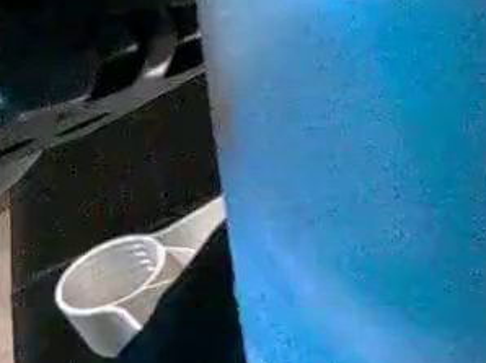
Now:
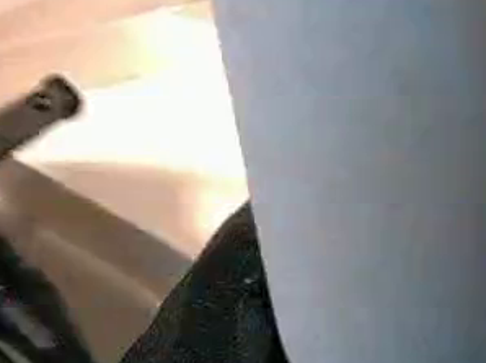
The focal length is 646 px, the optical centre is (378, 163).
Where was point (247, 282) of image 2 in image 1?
on the gripper
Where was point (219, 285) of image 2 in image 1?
on the gripper
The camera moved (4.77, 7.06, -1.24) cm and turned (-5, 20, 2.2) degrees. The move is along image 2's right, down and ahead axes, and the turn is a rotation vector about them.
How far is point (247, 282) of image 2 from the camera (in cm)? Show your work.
Match in image 1: it moves with the camera, so can't triangulate
Depth ≈ 8.5 cm
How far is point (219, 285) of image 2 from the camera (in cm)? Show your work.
Match in image 1: it moves with the camera, so can't triangulate
Depth ≈ 8.4 cm
